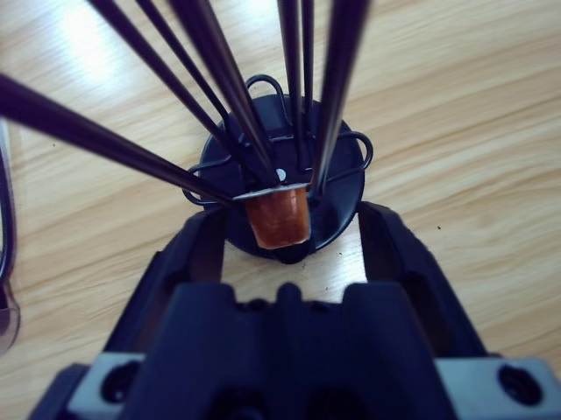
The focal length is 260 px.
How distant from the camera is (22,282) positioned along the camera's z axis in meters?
0.189

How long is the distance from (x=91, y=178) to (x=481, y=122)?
27.6 centimetres

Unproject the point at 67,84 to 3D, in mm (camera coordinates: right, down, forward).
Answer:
(-168, -106, 194)

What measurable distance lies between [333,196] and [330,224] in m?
0.018

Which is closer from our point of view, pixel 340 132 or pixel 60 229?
pixel 340 132

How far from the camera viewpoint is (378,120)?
0.582 feet

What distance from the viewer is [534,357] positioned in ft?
0.534

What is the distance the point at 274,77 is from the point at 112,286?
0.616ft

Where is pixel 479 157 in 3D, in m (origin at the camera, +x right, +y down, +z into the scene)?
(0.127, -0.043, 0.172)

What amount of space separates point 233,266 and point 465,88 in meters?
0.199

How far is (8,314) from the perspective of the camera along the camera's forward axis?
184mm

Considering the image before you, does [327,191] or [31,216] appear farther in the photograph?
[31,216]

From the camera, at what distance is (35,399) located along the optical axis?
18.3cm

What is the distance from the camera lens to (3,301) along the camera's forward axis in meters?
0.185

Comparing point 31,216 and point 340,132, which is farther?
point 31,216

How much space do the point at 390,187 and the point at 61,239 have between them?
0.779ft

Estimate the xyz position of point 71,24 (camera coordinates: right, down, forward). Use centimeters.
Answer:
(-17.2, -15.8, 19.7)

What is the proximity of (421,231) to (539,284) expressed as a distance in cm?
8.3

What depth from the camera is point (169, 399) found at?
0.040 metres

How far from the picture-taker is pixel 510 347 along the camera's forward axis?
164 millimetres

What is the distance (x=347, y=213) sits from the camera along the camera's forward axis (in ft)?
0.555
